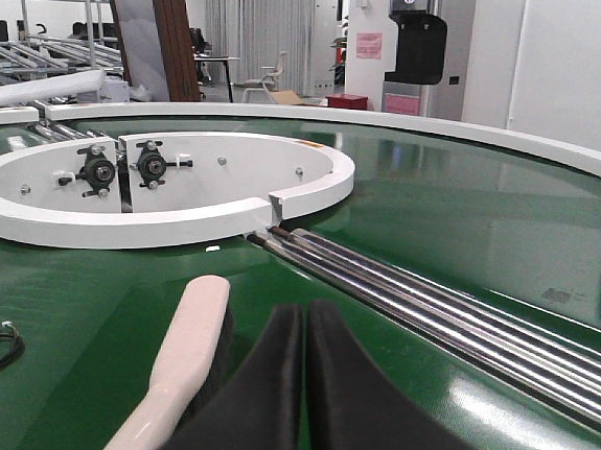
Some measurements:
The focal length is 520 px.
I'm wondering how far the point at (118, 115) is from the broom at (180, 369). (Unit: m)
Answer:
1.418 metres or so.
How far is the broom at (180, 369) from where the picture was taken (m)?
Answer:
The camera is 0.325 metres from the broom at (180, 369).
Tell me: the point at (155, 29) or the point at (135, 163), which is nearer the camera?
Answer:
The point at (135, 163), I think.
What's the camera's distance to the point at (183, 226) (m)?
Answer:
Roughly 0.635 metres.
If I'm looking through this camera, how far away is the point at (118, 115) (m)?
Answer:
Around 1.588 metres.
